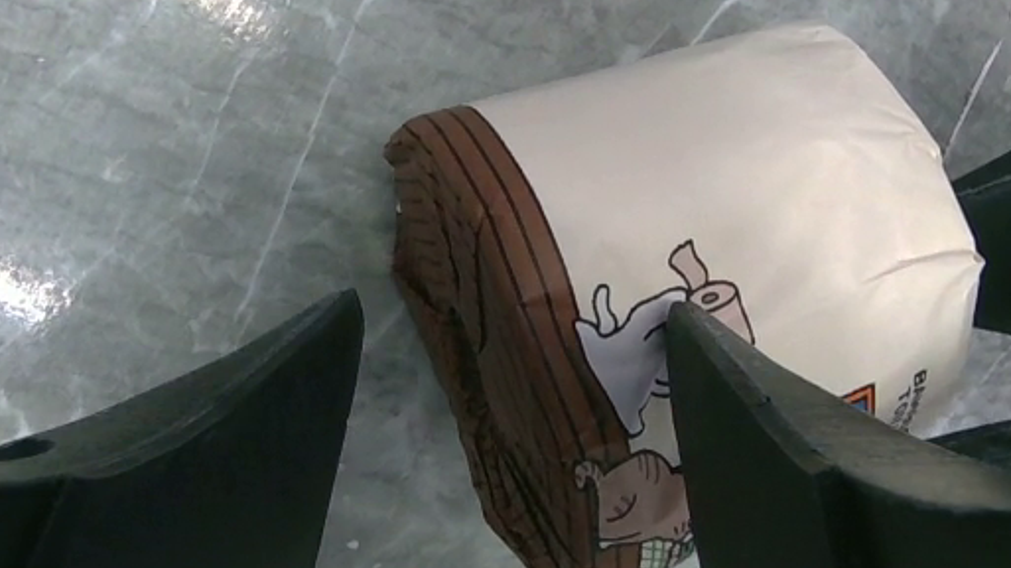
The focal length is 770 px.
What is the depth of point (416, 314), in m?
0.21
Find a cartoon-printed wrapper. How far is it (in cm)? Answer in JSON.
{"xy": [751, 178], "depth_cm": 15.6}
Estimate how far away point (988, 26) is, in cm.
31.2
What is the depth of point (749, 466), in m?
0.09
